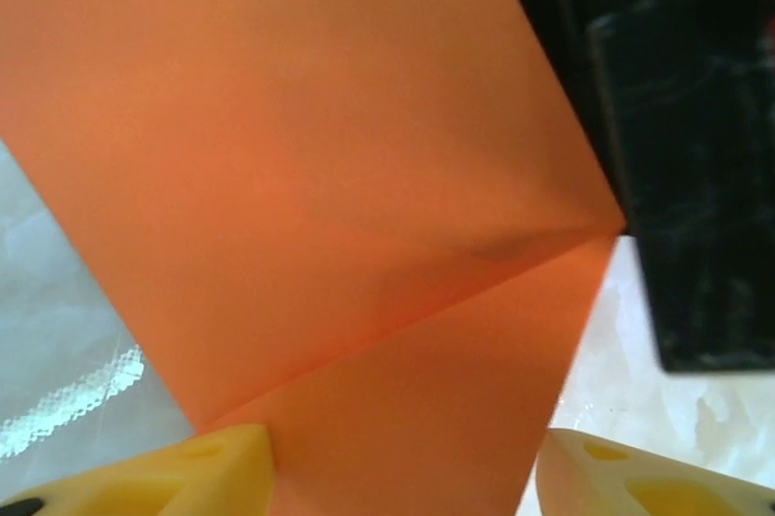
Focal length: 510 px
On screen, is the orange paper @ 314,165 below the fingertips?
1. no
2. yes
1

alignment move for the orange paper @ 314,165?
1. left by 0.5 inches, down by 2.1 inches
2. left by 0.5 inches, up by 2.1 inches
2

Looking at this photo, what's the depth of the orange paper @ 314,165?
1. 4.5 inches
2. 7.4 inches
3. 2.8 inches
3

